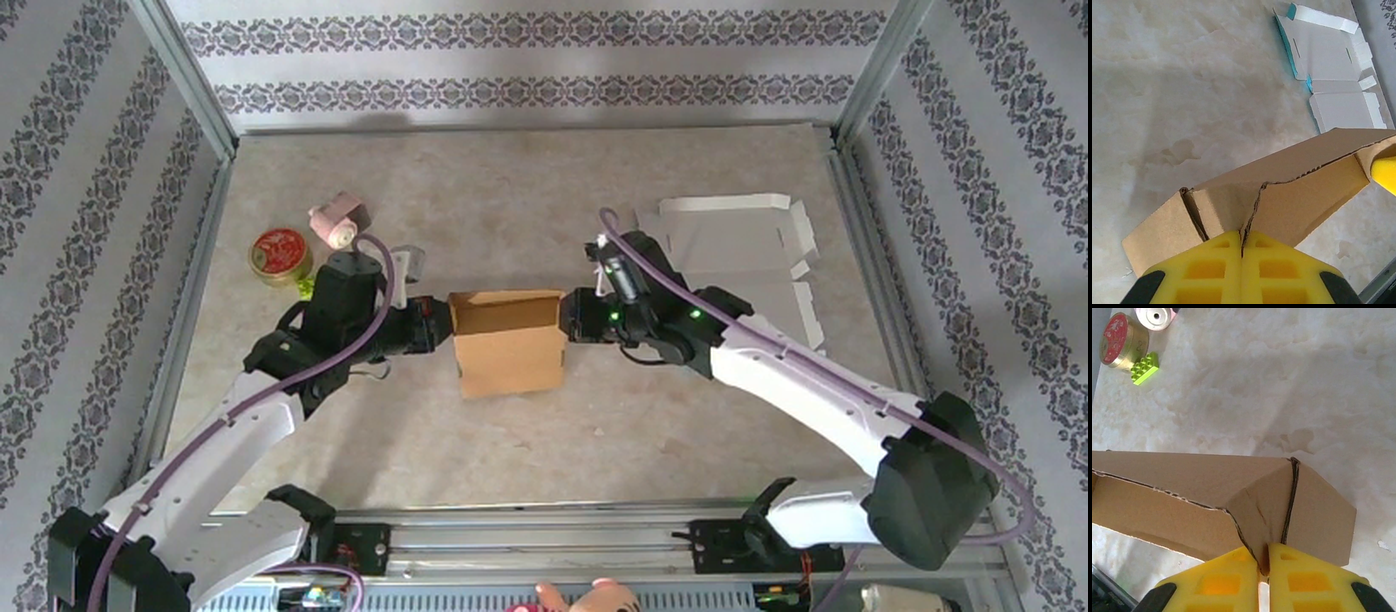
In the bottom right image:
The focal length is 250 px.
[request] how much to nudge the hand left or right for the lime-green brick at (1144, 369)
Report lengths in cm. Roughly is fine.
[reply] left by 20 cm
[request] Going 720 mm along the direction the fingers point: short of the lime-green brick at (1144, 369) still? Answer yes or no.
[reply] no
